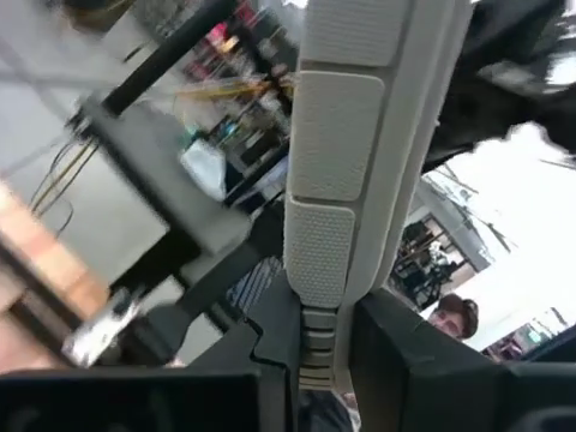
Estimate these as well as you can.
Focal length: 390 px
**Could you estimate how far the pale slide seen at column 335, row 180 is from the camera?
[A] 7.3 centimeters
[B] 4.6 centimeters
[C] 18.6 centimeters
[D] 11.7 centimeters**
A

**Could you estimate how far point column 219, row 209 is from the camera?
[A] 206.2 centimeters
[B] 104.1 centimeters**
B

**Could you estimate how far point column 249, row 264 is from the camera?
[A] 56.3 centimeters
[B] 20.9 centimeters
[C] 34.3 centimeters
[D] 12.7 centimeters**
A

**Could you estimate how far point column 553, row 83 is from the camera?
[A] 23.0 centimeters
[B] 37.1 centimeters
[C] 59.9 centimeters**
A

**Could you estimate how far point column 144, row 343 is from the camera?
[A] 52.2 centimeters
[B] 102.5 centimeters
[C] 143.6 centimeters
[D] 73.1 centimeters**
A

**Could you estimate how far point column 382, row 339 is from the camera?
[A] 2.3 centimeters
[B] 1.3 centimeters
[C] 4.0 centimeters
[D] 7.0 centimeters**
D

